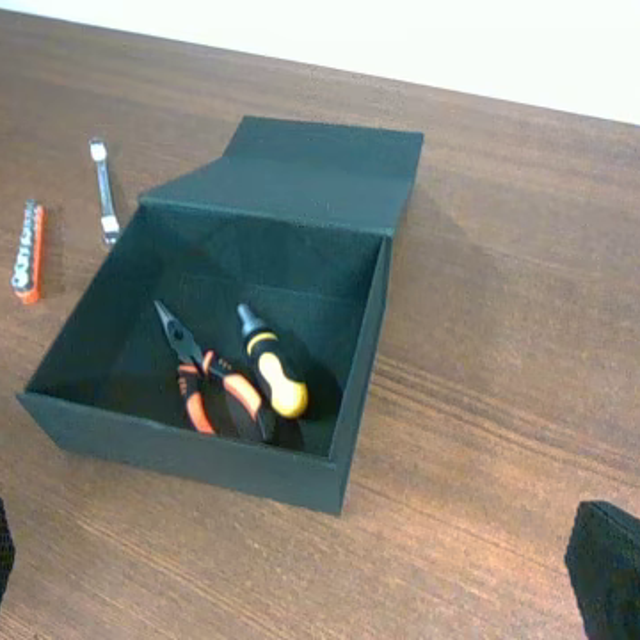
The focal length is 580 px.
need to line the fingers up with the pliers seen at (200,365), which way, left or right? Use a full sentence. To line up with the pliers seen at (200,365), the gripper must shift left.
how far ahead along the gripper direction is the screwdriver seen at (280,376)
Use a full sentence. Along the gripper's pointing direction, the screwdriver seen at (280,376) lies ahead of the fingertips by 27.9 centimeters.
How far does the hand have to reach forward to get level with the dark green box seen at (264,232)? Use a full sentence. Moving straight along its axis, the tool tip reaches the level of the dark green box seen at (264,232) after 35.9 centimeters.
distance from camera to the pliers seen at (200,365)? Use a full sentence. The z-distance from the camera to the pliers seen at (200,365) is 43.2 centimeters.
Compute the lateral displacement of the dark green box seen at (264,232) from the center of the fingertips. Use a full sentence. Measured sideways from the fingers, the position of the dark green box seen at (264,232) is 2.1 centimeters left.
